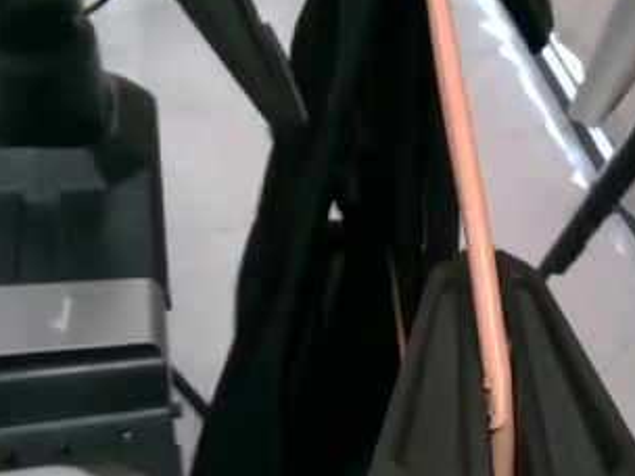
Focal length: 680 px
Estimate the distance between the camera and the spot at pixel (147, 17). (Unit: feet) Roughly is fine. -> 7 ft
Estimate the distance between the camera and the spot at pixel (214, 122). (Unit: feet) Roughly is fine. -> 6 ft
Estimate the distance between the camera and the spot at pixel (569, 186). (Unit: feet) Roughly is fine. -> 6 ft
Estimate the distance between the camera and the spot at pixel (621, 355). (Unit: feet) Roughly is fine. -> 5 ft
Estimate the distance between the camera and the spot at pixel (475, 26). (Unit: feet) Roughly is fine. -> 8 ft
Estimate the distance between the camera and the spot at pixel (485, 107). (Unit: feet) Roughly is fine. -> 7 ft
